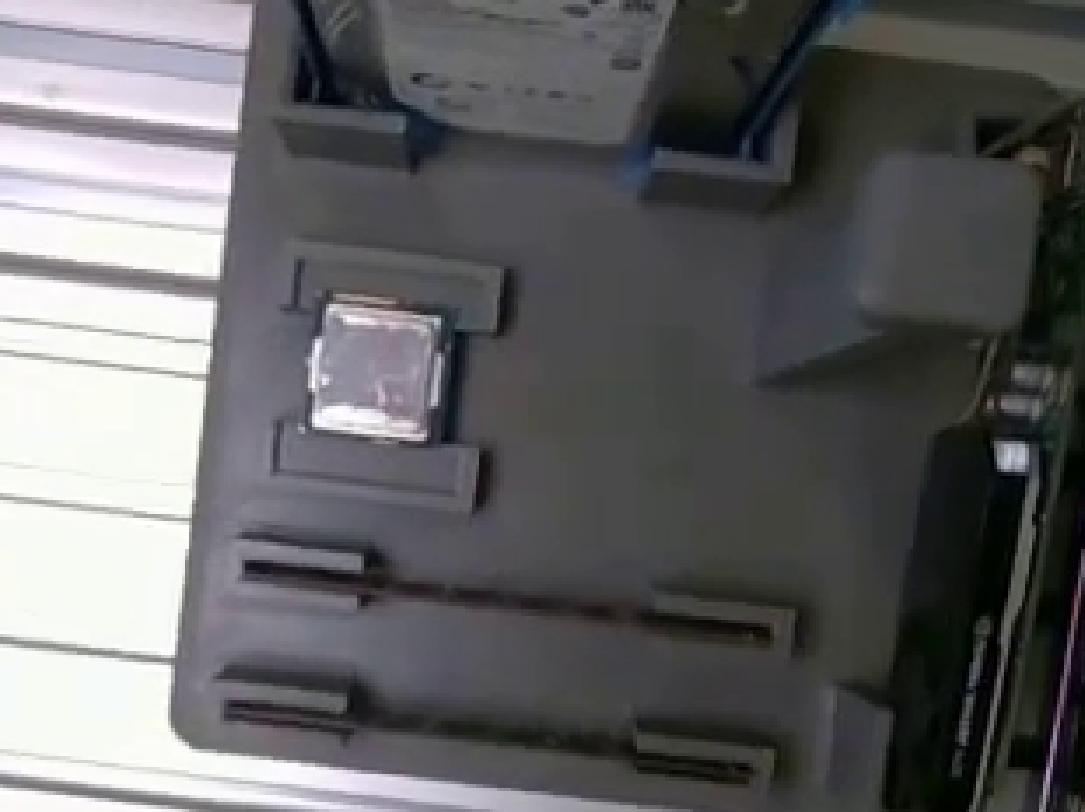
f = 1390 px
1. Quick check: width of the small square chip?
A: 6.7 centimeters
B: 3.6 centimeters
B
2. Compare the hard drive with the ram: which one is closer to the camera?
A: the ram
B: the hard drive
B
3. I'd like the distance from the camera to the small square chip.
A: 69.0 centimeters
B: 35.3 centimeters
B
